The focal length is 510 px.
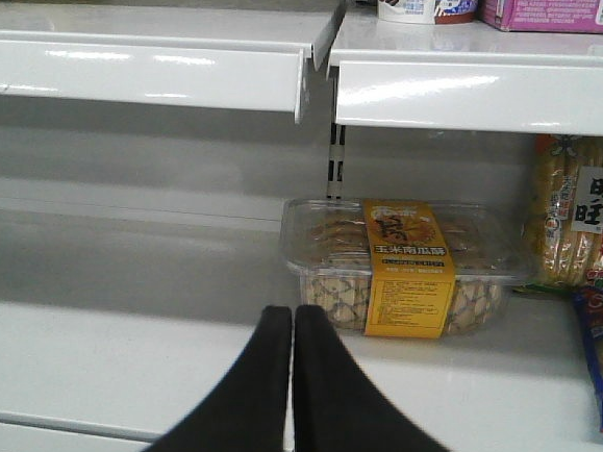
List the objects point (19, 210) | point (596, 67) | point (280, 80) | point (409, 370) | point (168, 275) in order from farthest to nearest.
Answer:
point (19, 210), point (168, 275), point (409, 370), point (280, 80), point (596, 67)

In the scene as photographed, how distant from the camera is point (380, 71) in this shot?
8.99 inches

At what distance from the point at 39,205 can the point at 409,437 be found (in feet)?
2.553

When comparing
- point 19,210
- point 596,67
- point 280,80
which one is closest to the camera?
point 596,67

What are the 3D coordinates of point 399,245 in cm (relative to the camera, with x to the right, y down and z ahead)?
(9.2, 1.8, 48.8)

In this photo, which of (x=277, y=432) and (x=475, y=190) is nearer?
(x=277, y=432)

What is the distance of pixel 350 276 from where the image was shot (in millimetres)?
466

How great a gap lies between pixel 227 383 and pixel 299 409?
0.023 m

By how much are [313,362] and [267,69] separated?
194 mm

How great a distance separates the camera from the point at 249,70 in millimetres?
256

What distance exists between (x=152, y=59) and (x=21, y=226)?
1.819 feet

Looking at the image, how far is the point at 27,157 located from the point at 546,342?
2.226 ft

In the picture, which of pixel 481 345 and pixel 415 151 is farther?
pixel 415 151

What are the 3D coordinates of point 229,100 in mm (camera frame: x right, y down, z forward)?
(-36, -64, 260)

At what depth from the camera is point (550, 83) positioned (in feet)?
0.729

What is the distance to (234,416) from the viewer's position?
74mm

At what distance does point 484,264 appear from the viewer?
472 mm

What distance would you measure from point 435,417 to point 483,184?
0.312 m

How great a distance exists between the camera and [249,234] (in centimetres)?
70.1

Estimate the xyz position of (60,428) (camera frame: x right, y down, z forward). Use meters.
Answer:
(-0.194, 0.163, 0.420)

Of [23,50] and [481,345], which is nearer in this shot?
[23,50]

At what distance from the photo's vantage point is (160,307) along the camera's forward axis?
55.3 cm

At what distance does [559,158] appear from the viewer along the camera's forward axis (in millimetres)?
556
